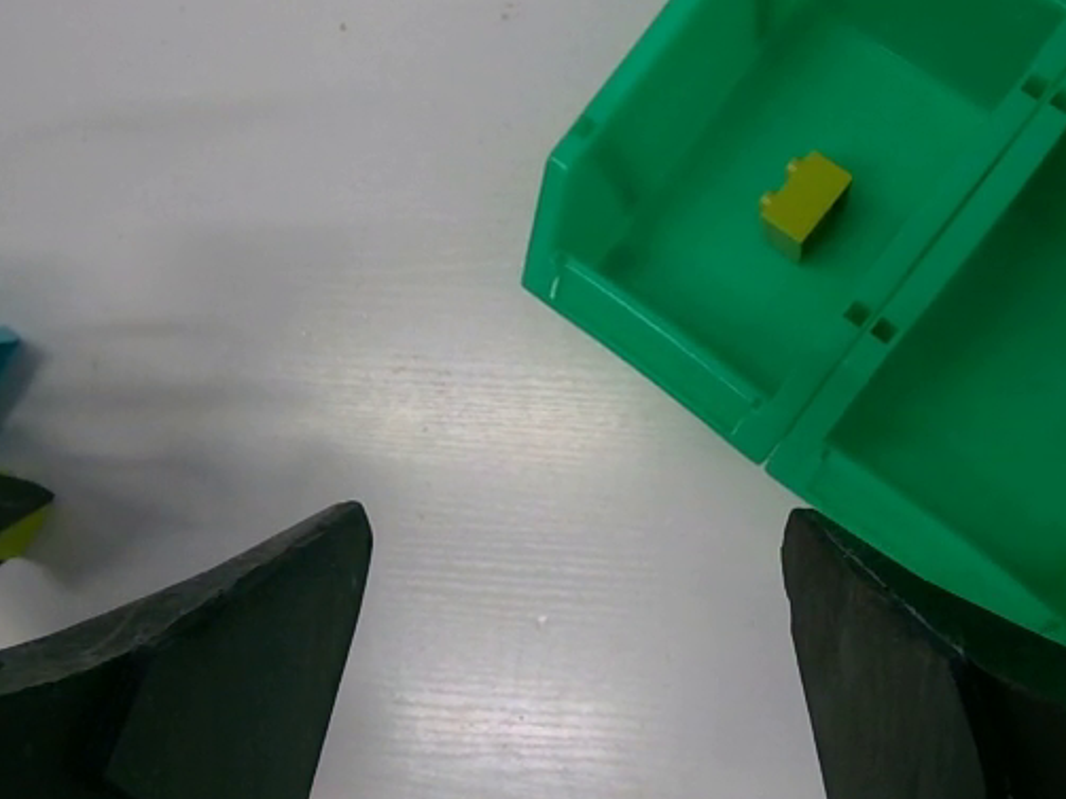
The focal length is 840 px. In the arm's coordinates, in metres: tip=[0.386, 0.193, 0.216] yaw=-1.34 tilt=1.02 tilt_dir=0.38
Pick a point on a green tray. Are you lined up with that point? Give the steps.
Green tray: pixel (649, 333)
Spot straight below the gripper: (707, 528)
Offset right in the image ~ -0.015 m
Offset up in the image ~ 0.071 m
Image right, in the arm's axes = (cos(yaw), sin(yaw)) = (cos(-1.34), sin(-1.34)) = (0.229, -0.973)
Image up, in the arm's axes = (-sin(yaw), cos(yaw)) = (0.973, 0.229)
Move = offset right * image right + offset up * image up = -0.015 * (0.229, -0.973) + 0.071 * (0.973, 0.229) = (0.066, 0.031) m
Goal = tip + move = (0.386, 0.193) + (0.066, 0.031) = (0.452, 0.224) m
Distance to move = sqrt(0.066**2 + 0.031**2) = 0.073 m
Lined up (within 0.02 m)? 0.073 >= 0.02, so no
